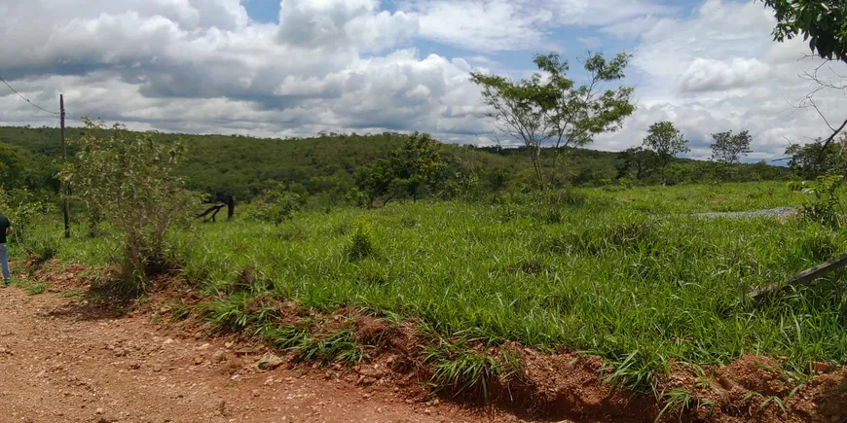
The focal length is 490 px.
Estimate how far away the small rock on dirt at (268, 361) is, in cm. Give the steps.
Opposite edges: (257, 362), (284, 361)
Real span ≈ 20.7 cm
Apparent span = √((284 - 257)² + (362 - 361)²) = 27 px
Depth = focal length · real span / apparent span = 490 · 20.7 / 27 = 375.7 cm
